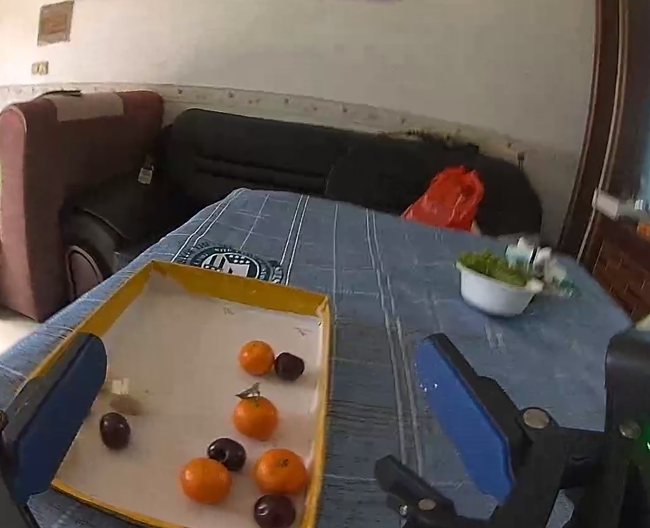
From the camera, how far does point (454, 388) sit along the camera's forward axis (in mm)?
94

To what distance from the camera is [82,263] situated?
1307 mm

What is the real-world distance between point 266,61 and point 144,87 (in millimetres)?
719

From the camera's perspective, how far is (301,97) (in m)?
1.805

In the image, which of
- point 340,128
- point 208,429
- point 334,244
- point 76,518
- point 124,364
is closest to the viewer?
point 76,518

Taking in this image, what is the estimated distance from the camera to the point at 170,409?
0.982 feet

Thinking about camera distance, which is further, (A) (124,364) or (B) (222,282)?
(B) (222,282)

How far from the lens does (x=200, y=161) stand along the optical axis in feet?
5.549

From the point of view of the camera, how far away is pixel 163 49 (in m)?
1.726

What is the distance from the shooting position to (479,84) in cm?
170.2

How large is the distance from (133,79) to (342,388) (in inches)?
84.06

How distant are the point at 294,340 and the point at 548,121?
6.520 ft

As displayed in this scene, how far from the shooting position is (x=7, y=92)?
6.016 ft

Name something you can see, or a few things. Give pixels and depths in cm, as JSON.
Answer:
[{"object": "shallow yellow-rimmed tray", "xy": [239, 286], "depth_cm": 46.6}, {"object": "blue plaid tablecloth", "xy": [421, 280], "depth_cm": 63.7}, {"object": "red bag", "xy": [449, 198], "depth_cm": 129.8}]

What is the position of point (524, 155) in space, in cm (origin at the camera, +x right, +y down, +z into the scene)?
(106.6, -52.6, 177.0)

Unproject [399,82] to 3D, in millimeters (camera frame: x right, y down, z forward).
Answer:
(396, -880, 1742)

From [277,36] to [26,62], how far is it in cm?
178.9

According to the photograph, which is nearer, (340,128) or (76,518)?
(76,518)
